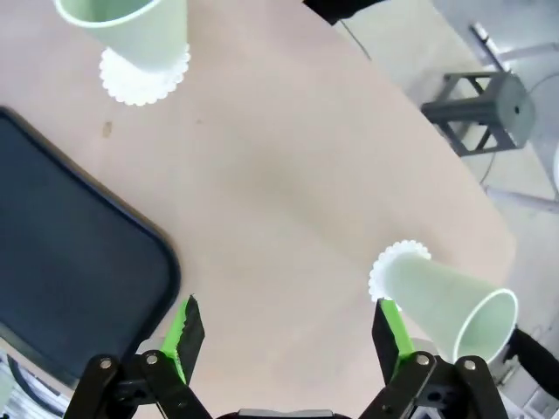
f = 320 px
Estimate the distance from the camera to the spot at (266,157).
[a] 14.9cm
[b] 31.6cm
b
Depth estimate for the spot at (519,223), please.
[a] 32.0cm
[b] 259.1cm
[c] 129.1cm
[d] 64.3cm
c
Depth to the spot at (134,382), please.
[a] 2.8cm
[b] 5.1cm
[c] 9.1cm
c
In terms of depth, which comes first from the camera: the spot at (61,195) or the spot at (267,387)?
[a] the spot at (267,387)
[b] the spot at (61,195)
b
I want to know how far the spot at (519,223) is from the spot at (403,390).
[a] 79.2cm
[b] 117.6cm
[c] 174.5cm
c
How far are the spot at (507,249) and the spot at (61,195) from each other?
[a] 57.4cm
[b] 209.0cm
[c] 109.5cm
[d] 398.8cm
a
